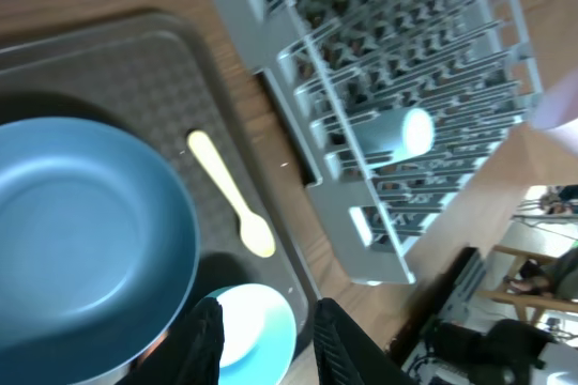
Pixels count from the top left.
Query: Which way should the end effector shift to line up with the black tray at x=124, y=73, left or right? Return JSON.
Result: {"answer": "left"}
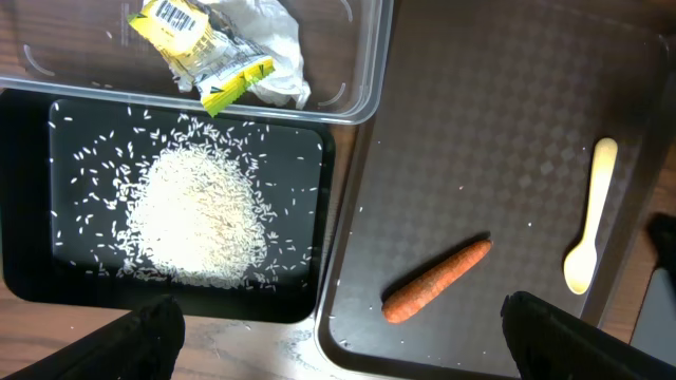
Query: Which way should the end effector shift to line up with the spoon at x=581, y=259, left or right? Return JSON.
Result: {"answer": "right"}
